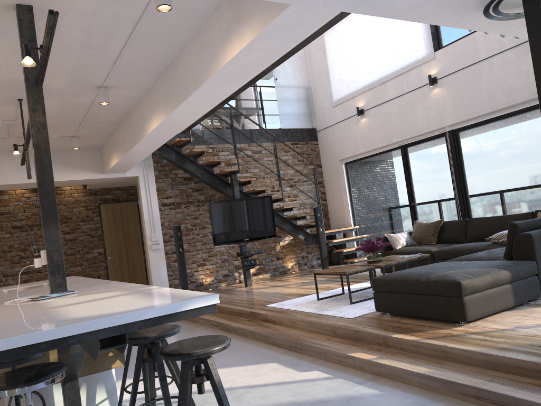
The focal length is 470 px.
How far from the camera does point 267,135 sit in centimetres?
950

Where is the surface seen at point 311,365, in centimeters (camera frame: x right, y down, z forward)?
(33, 125, 376)

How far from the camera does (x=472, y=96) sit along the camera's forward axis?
22.5ft

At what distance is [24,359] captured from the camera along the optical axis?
8.55 ft

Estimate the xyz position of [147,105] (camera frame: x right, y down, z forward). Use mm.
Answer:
(-1414, -1200, 5369)

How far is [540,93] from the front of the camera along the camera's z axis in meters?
2.51

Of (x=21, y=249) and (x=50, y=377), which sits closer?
(x=50, y=377)

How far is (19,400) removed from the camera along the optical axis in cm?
269

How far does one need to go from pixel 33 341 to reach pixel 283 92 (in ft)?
28.8

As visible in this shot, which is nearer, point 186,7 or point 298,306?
point 186,7

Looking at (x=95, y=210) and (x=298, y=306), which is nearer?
(x=298, y=306)

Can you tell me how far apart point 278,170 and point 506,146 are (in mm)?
3662

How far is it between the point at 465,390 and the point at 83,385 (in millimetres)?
2512

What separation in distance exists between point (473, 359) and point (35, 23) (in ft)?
12.5

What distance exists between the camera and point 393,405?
109 inches

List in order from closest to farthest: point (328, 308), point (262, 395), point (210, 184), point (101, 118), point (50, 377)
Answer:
point (50, 377)
point (262, 395)
point (328, 308)
point (101, 118)
point (210, 184)

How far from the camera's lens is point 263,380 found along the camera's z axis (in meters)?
3.57

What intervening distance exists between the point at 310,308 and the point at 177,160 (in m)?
4.00

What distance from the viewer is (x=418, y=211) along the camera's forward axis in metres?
8.03

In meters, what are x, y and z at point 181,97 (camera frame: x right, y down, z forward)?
(-0.84, -1.07, 4.42)

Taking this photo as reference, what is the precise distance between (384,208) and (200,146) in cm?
361

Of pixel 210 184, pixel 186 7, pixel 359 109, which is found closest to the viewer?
pixel 186 7

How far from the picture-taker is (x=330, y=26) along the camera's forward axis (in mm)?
4229
